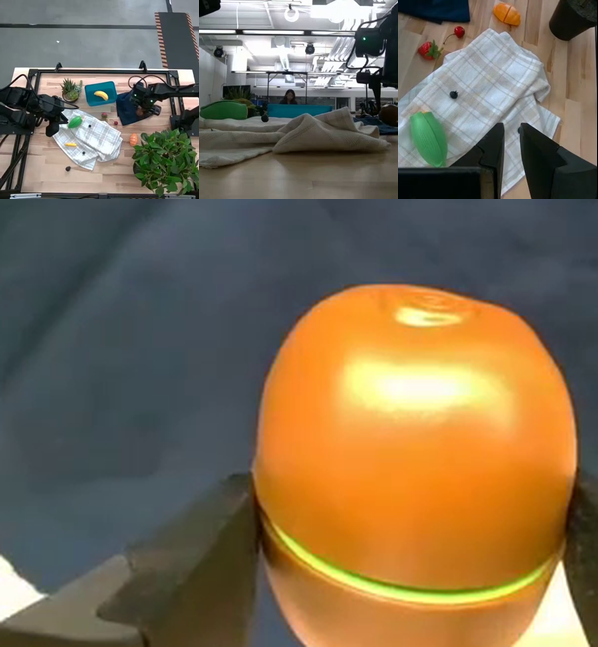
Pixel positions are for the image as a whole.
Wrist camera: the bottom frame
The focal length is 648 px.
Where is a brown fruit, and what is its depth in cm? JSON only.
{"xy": [416, 477], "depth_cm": 8.3}
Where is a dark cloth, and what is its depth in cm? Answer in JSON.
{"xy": [302, 209], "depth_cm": 13.1}
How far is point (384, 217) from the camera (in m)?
0.131
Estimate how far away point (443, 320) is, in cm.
9.1
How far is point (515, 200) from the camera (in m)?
0.128
